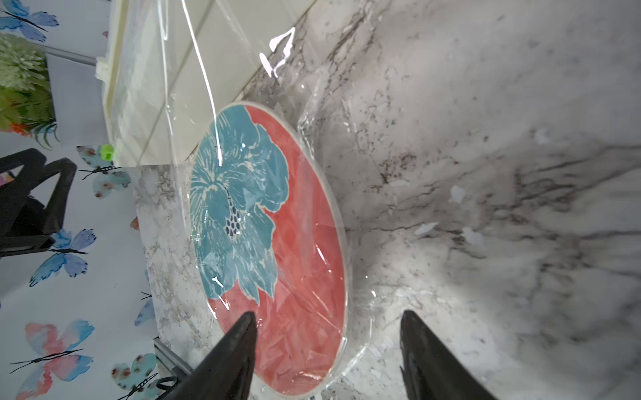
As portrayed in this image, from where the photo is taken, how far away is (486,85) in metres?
0.094

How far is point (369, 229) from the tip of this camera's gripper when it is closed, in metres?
0.061

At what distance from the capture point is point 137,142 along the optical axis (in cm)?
26.4

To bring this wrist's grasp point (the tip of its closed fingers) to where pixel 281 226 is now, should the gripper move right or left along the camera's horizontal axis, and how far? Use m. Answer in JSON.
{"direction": "left", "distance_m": 0.028}

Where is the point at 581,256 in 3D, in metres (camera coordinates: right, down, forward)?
(0.095, 0.020, 0.082)

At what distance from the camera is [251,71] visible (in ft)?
0.649

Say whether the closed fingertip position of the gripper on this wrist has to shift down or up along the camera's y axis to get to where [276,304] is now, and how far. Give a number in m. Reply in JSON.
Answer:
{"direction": "down", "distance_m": 0.024}

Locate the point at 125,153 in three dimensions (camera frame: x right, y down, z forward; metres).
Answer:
(-0.241, -0.051, 0.274)

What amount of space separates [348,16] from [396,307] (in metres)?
0.162

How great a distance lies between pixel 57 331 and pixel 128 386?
0.208m

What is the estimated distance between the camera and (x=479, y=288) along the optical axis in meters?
0.104

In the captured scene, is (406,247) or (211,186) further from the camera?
(211,186)

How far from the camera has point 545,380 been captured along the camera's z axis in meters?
0.092

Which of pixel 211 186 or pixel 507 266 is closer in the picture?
pixel 507 266

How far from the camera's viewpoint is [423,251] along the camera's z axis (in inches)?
4.66

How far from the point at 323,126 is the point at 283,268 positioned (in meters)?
0.097

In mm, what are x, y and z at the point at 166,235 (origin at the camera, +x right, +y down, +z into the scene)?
(-302, 67, 436)

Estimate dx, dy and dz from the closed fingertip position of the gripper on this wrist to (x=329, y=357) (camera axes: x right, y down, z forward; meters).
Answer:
(0.004, 0.040, 0.042)

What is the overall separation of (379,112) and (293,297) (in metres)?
0.125

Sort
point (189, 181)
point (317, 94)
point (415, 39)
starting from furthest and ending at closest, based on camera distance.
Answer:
point (189, 181) > point (317, 94) > point (415, 39)

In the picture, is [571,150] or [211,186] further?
[211,186]

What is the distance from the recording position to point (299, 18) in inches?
6.15

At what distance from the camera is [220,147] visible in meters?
0.190

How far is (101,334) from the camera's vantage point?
565mm

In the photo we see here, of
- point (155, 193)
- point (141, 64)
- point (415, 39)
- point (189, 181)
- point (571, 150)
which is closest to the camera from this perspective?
point (571, 150)

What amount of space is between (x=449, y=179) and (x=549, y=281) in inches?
2.04

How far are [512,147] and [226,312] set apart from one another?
0.246 m
